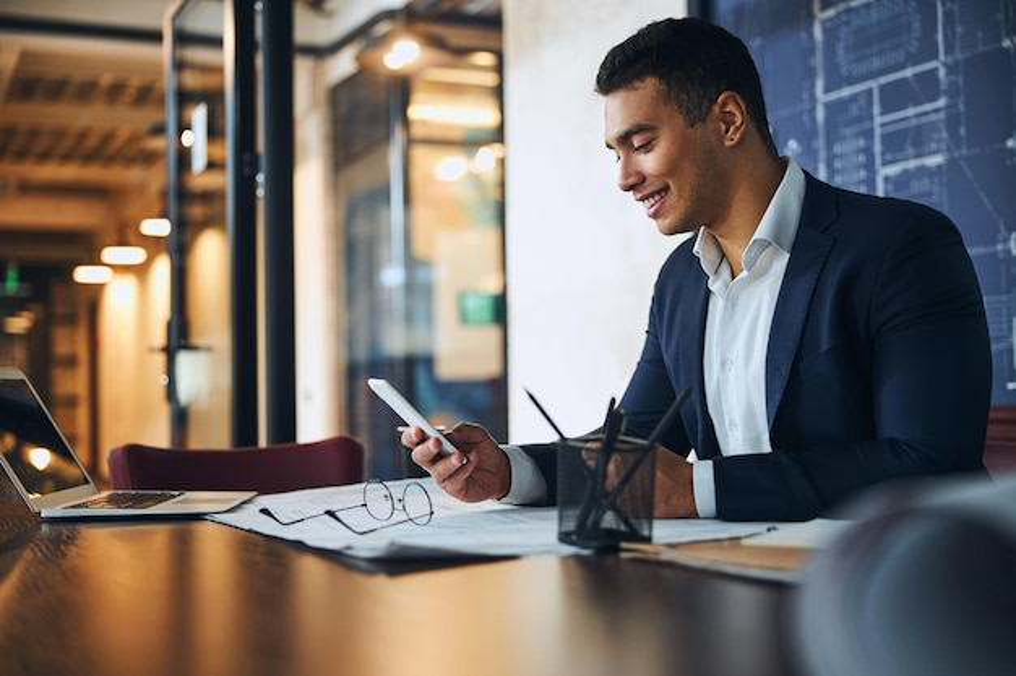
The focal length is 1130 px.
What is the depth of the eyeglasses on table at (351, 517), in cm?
162.9
